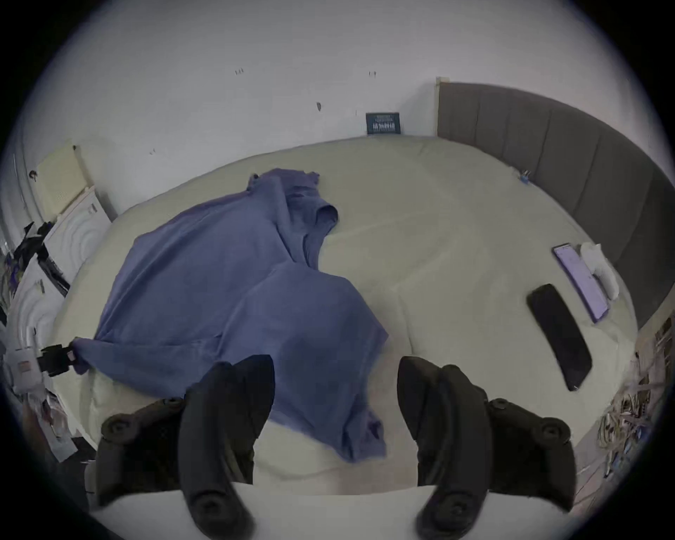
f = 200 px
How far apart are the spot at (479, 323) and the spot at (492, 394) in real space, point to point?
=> 7.6 centimetres
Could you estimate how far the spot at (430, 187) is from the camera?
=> 36.1 centimetres
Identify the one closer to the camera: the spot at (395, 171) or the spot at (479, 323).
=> The spot at (479, 323)
